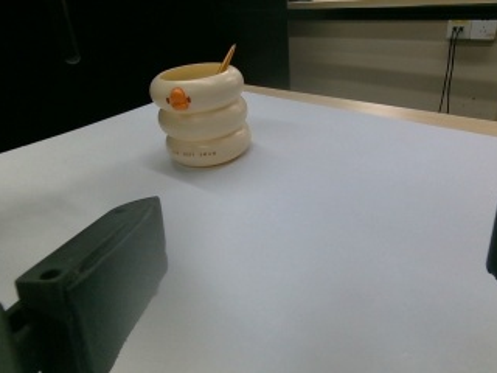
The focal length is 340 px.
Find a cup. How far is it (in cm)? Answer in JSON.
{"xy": [201, 117], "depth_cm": 35.3}
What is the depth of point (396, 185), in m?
0.327
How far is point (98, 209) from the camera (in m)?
0.335
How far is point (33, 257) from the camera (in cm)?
28.0
